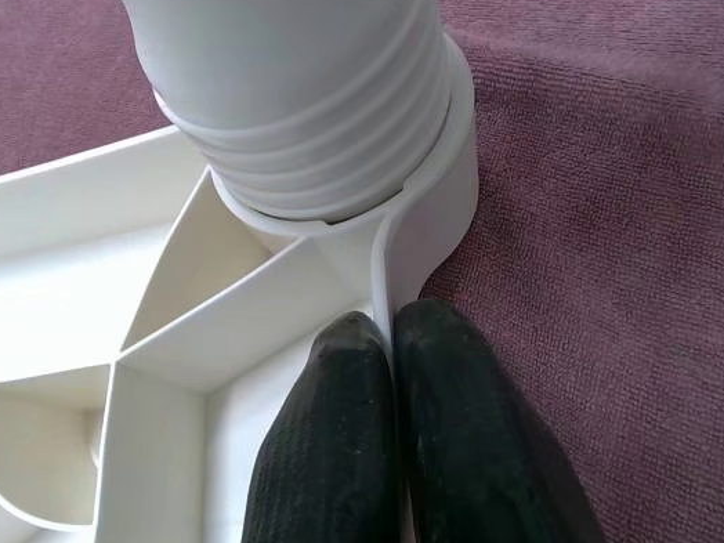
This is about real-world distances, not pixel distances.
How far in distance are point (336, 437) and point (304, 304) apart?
0.217 ft

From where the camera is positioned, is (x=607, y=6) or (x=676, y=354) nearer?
(x=676, y=354)

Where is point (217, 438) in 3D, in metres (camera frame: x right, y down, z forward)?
(-0.036, 0.042, 0.138)

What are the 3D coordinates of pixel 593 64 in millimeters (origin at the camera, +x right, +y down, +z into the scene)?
(59, -53, 147)

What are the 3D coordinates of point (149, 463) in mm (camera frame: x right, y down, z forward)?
(-49, 45, 127)

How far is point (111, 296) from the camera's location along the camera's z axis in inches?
6.76

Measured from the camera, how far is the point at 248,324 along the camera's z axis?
0.418 feet

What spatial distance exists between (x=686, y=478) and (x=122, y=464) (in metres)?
0.115

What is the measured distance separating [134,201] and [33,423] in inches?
2.70

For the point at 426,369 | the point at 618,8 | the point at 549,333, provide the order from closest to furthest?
the point at 426,369 < the point at 549,333 < the point at 618,8

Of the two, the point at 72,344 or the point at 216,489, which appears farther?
the point at 72,344

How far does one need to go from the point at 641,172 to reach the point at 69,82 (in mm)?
221

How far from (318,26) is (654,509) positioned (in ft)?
0.334

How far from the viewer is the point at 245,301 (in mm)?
121

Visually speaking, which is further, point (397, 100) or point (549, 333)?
point (549, 333)

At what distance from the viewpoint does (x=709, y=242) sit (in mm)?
120

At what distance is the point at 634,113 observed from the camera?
138 millimetres

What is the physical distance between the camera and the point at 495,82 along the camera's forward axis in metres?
0.155

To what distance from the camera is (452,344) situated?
2.91 inches

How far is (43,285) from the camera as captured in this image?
18.5 centimetres

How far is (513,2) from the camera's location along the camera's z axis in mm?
165

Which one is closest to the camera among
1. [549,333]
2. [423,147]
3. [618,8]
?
[423,147]

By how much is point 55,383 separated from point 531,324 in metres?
0.118
